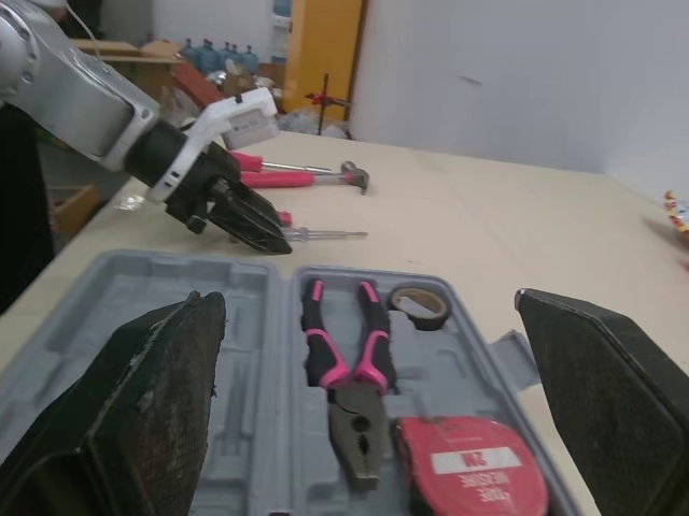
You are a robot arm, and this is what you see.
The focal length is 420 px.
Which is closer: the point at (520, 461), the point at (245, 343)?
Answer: Pretty sure it's the point at (520, 461).
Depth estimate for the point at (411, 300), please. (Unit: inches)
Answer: 12.1 in.
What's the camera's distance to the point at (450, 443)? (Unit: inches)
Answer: It's about 7.4 in away.
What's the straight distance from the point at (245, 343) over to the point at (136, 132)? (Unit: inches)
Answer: Estimated: 6.6 in.
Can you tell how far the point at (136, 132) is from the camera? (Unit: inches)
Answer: 11.3 in or so.
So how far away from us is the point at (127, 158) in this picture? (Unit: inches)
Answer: Roughly 11.6 in.
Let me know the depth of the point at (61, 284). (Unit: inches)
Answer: The point at (61, 284) sits about 11.0 in away.
